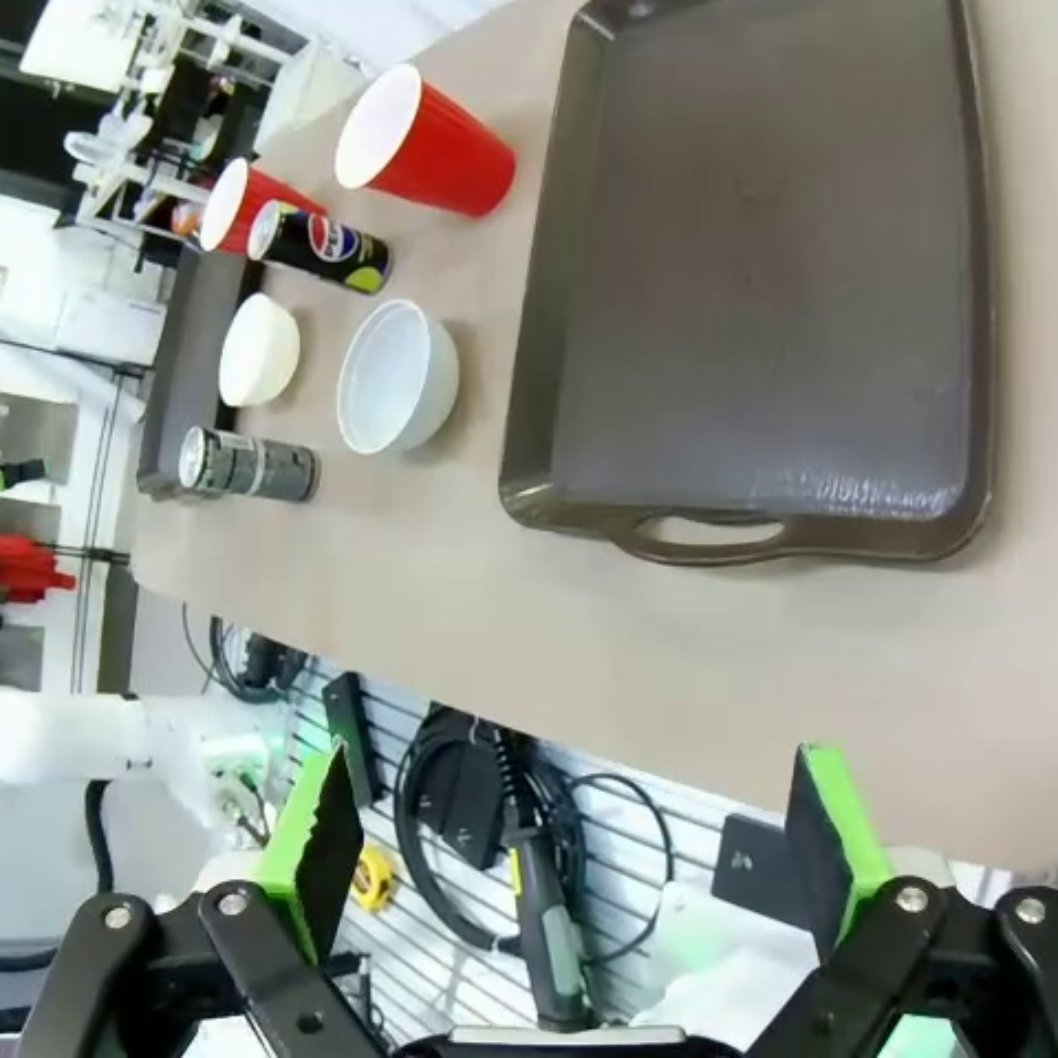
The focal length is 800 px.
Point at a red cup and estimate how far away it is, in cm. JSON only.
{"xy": [411, 144], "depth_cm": 47.6}
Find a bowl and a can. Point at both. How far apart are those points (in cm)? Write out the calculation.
Bowl: at (378, 391), depth ≈ 61.0 cm
Can: at (221, 463), depth ≈ 61.9 cm
Offset across the image ≈ 14.7 cm
Depth offset = 61.9 − 61.0 = 0.9 cm
Total distance = √(offset across the image² + depth offset²) = √(14.7² + 0.9²) = 14.7 cm
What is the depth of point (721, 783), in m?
0.383
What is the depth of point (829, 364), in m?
0.365
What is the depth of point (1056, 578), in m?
0.284
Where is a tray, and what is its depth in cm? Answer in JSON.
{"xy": [754, 342], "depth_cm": 39.6}
